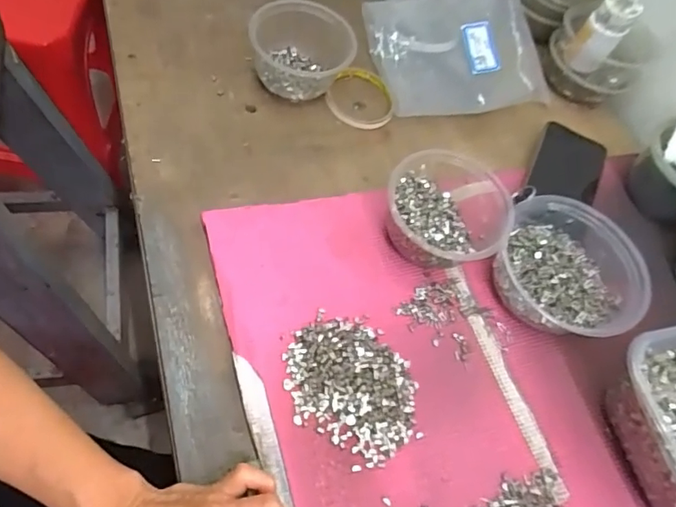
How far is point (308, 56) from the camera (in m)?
0.541
